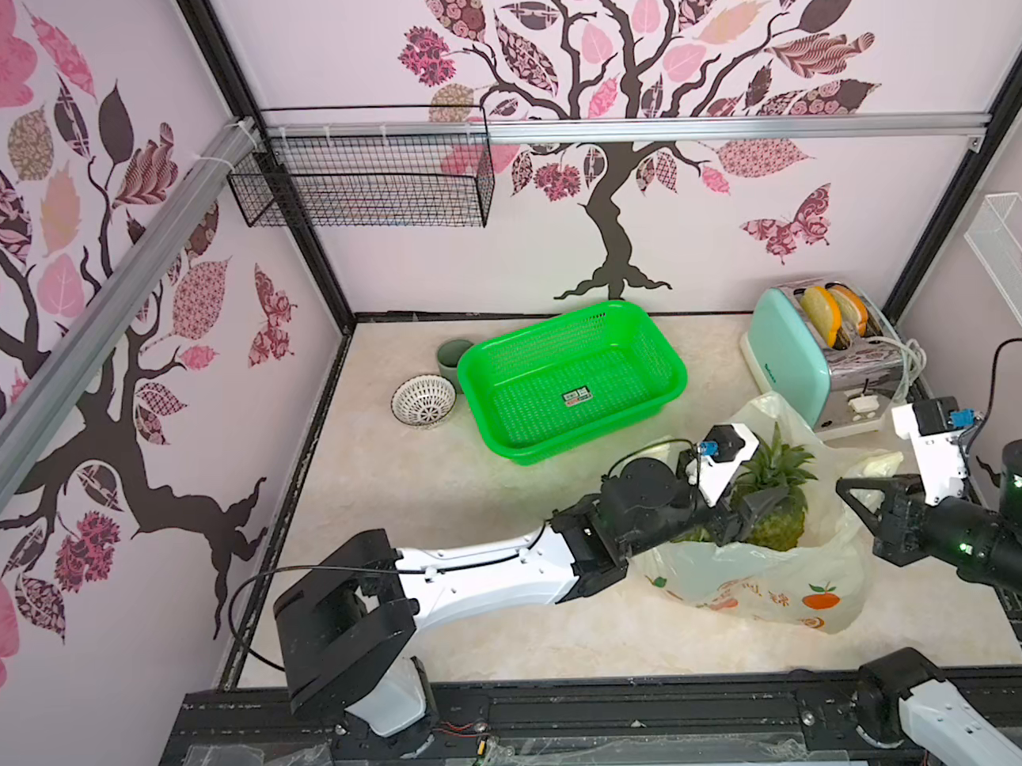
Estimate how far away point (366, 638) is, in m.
0.42
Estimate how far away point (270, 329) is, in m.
1.00
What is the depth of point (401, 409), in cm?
104.4
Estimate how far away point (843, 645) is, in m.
0.82
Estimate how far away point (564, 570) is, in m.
0.55
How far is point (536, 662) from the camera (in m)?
0.81
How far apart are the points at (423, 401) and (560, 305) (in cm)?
36.1
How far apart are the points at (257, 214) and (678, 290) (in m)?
0.79
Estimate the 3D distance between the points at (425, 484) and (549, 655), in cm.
35.6
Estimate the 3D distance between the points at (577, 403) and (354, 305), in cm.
57.4
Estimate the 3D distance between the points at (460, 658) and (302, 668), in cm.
41.3
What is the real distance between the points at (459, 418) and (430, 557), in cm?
59.5
